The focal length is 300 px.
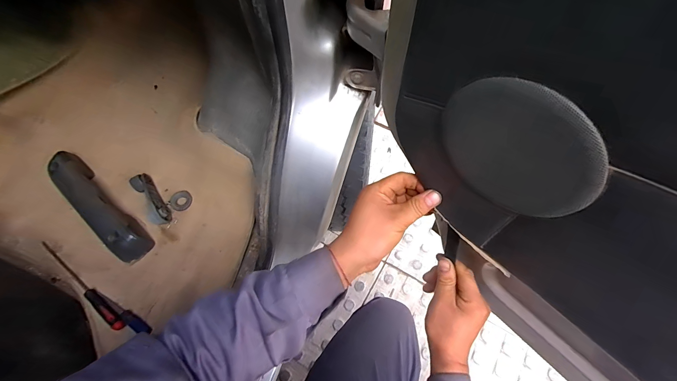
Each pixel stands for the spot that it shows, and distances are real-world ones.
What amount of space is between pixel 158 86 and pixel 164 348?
1.877ft

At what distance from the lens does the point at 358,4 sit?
1.030 feet

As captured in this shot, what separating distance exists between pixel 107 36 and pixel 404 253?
91.1cm

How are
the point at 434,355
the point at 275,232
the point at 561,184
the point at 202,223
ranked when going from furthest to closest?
the point at 202,223 → the point at 275,232 → the point at 434,355 → the point at 561,184

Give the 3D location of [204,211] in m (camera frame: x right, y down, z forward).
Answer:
(-0.245, 0.039, 0.553)

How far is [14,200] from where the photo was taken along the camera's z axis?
607 mm

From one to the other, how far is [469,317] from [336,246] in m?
0.19

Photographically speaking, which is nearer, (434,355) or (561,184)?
(561,184)

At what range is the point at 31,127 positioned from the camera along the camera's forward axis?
0.60 meters

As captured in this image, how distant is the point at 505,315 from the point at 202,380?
16.43 inches

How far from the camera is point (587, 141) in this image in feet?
0.61

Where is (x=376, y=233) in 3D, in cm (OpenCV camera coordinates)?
(4.2, 4.8, 34.1)

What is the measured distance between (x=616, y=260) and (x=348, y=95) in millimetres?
369

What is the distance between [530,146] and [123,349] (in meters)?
0.41

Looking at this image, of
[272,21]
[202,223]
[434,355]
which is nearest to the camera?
[272,21]

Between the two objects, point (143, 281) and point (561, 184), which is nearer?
point (561, 184)

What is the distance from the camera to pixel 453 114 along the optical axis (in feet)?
0.83

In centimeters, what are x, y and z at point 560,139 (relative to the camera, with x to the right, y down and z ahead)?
(14.5, -3.3, 19.7)

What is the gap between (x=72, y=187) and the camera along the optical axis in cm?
56.0

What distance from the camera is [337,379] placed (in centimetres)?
56.1

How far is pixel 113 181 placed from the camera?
0.69m

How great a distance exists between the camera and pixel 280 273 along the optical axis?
35.2 cm

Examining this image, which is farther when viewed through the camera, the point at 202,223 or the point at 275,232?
the point at 202,223
